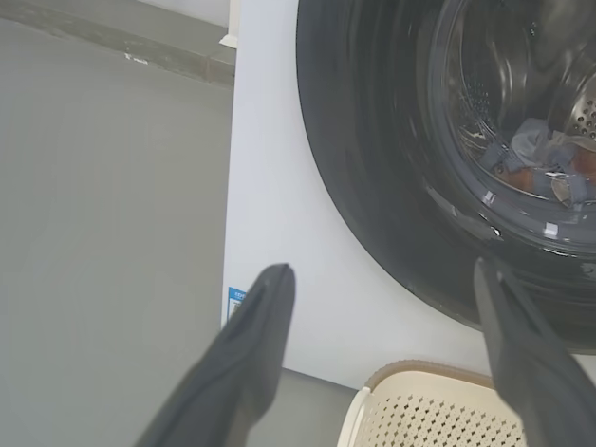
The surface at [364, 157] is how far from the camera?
14.0 in

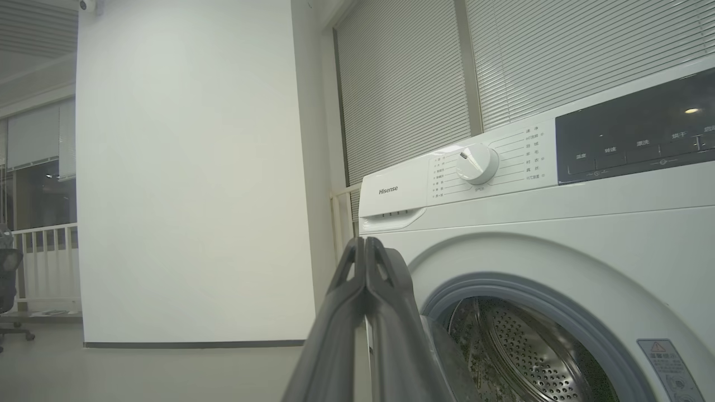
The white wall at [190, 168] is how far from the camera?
67.4 in

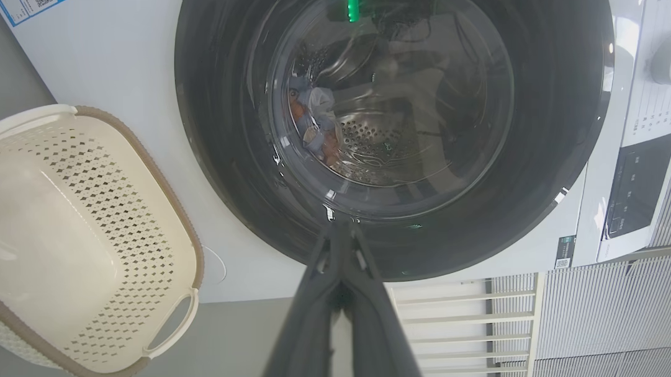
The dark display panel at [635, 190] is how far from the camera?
13.9 in

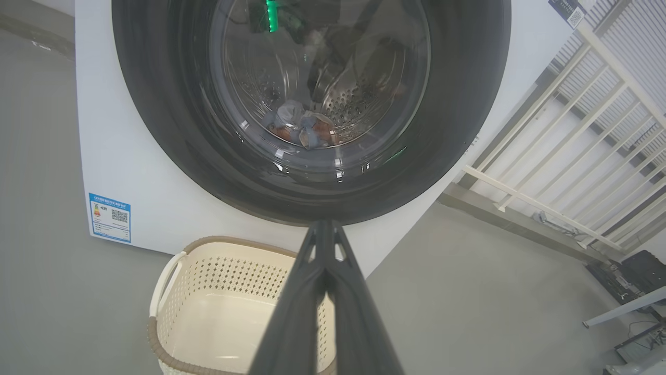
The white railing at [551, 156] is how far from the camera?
47.2 in

